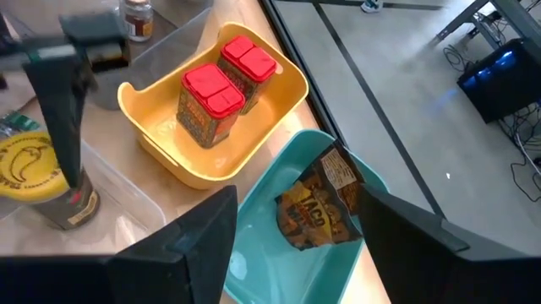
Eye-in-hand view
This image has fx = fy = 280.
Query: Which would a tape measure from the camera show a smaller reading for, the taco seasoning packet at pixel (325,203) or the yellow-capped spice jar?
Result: the yellow-capped spice jar
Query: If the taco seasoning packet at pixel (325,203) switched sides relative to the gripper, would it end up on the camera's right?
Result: no
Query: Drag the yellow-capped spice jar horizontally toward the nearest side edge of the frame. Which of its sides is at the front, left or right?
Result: left
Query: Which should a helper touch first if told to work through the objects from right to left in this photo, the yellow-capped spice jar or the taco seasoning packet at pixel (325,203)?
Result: the taco seasoning packet
